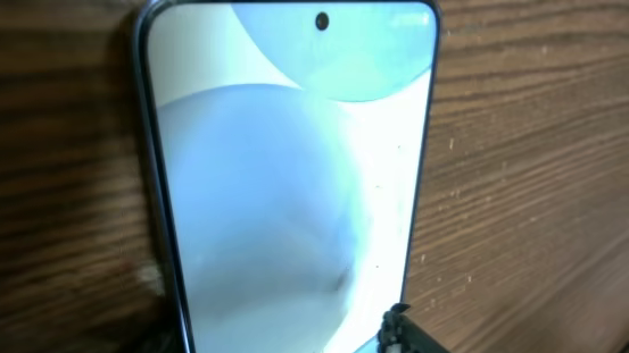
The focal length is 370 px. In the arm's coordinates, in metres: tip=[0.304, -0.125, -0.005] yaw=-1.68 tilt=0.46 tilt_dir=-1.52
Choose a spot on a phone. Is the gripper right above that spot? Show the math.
Phone: pixel (286, 84)
Where the gripper would land: (252, 320)
Gap right in the image ~ 0.007 m
Gap up in the image ~ 0.061 m
Image right, in the arm's axes = (cos(yaw), sin(yaw)) = (cos(-1.68), sin(-1.68)) = (-0.109, -0.994)
Image up, in the arm's axes = (-sin(yaw), cos(yaw)) = (0.994, -0.109)
Move = gap right * image right + gap up * image up = 0.007 * (-0.109, -0.994) + 0.061 * (0.994, -0.109) = (0.060, -0.014) m
Goal = tip + move = (0.304, -0.125) + (0.060, -0.014) = (0.364, -0.139) m
Distance to move = sqrt(0.060**2 + (-0.014)**2) = 0.062 m
Lined up (within 0.02 m)? 0.062 >= 0.02, so no
